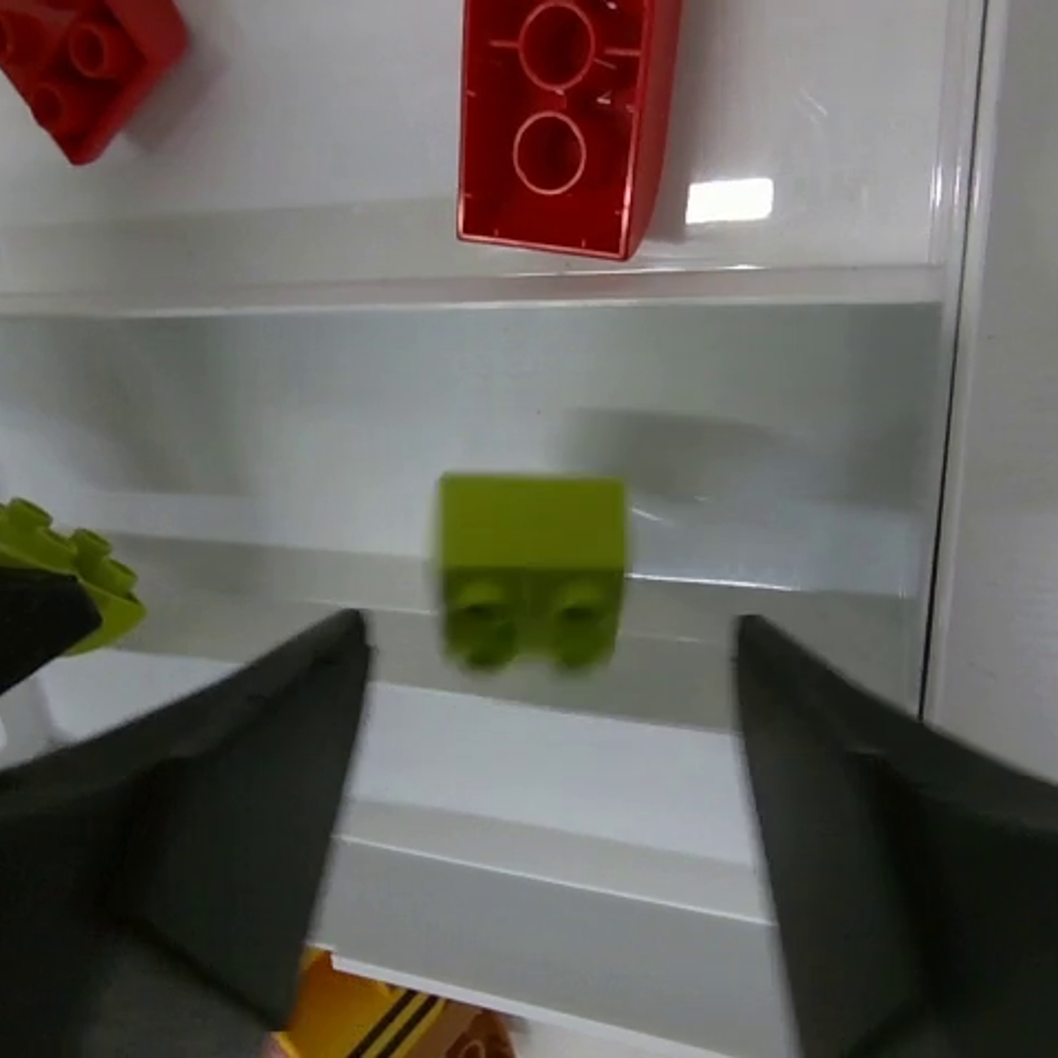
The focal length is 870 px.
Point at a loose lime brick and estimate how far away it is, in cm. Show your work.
Position in the image: (532, 563)
Edge pixels: (439, 571), (624, 571)
Size in the image = 624 - 439 = 185 px
Physical size: about 2.9 cm
Distance from the camera = focal length * physical size / size in the image = 870 * 2.9 / 185 = 13.6 cm
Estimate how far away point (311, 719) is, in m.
0.12
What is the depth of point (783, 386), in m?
0.17
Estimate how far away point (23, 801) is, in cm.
7.0
